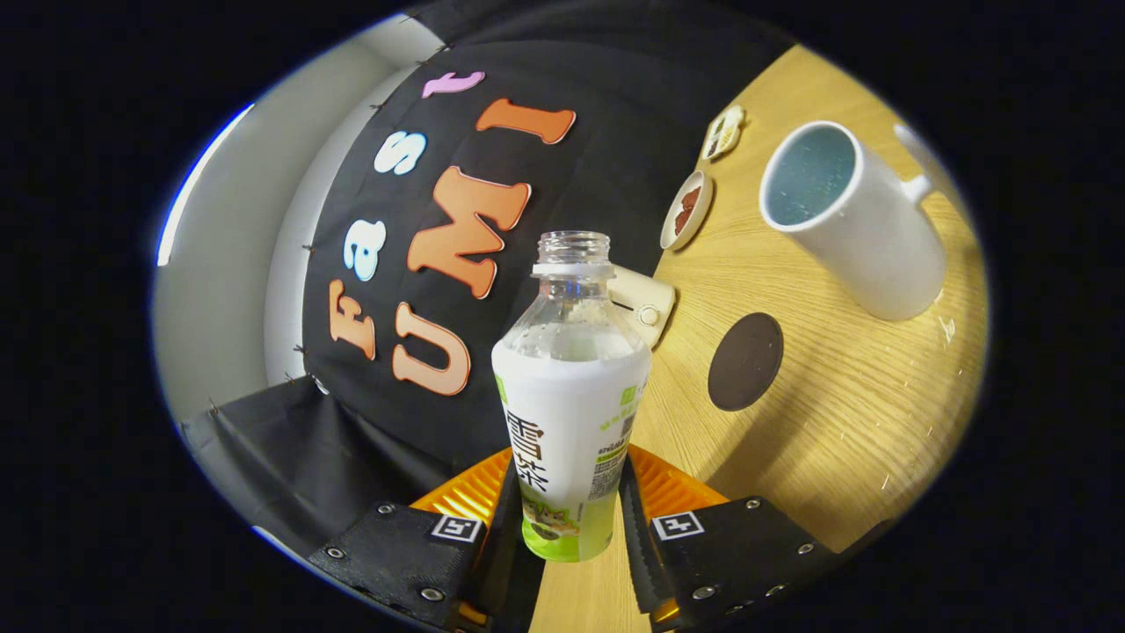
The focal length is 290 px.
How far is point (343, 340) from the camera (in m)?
0.820
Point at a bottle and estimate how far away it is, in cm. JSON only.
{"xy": [572, 359], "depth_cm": 8.2}
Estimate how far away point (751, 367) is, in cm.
17.9
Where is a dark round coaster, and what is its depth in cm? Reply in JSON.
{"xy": [748, 352], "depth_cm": 19.1}
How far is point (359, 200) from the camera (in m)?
0.701
